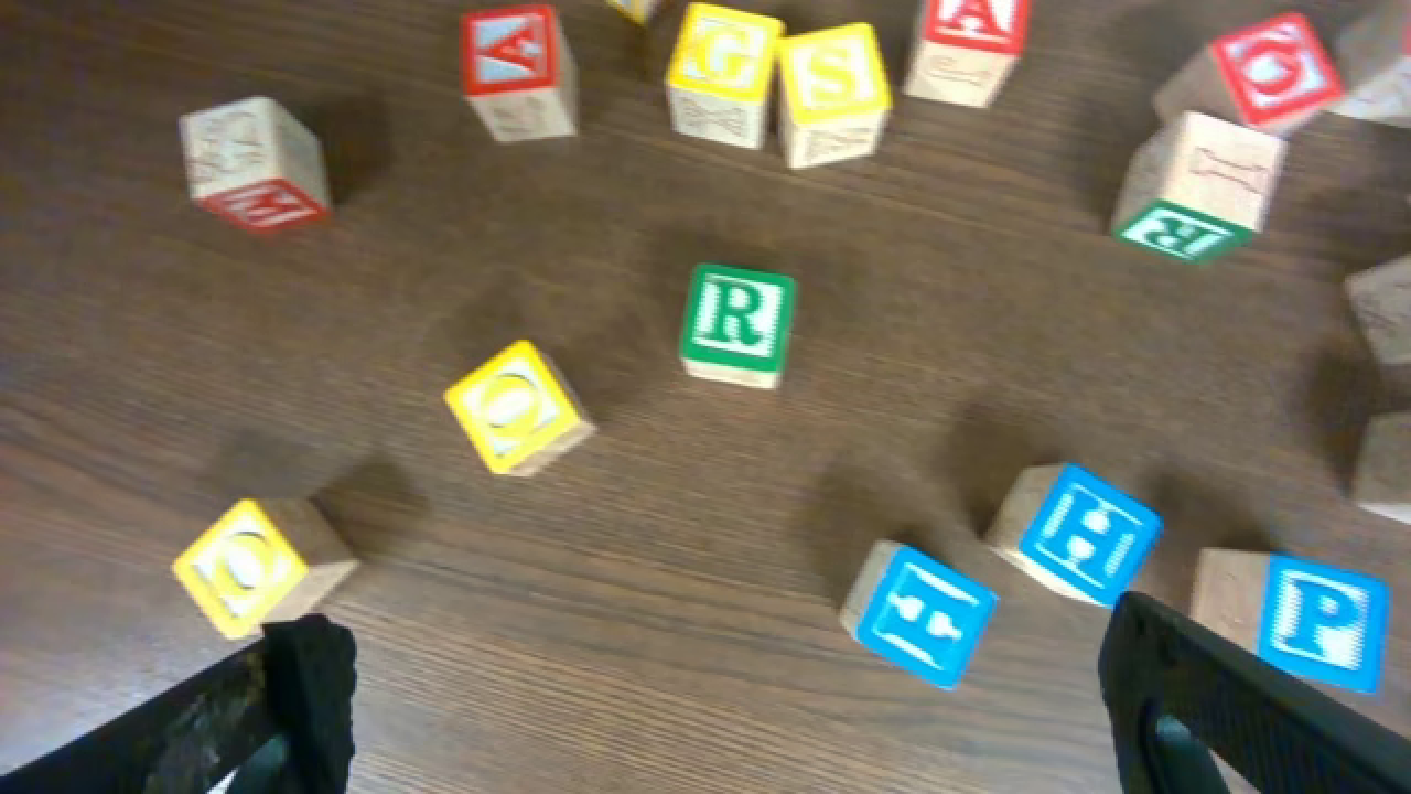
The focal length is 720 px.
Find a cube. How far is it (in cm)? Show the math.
Location: (256, 179)
Endpoints: (243, 99), (266, 229)
Size in the image = sqrt((266 - 243)^2 + (229 - 99)^2) = 132 px
Physical size ≈ 4.4 cm
Depth = focal length * physical size / size in the image = 720 * 4.4 / 132 = 24.0 cm
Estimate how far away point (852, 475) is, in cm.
23.6
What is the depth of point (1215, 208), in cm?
21.2
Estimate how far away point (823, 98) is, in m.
0.224
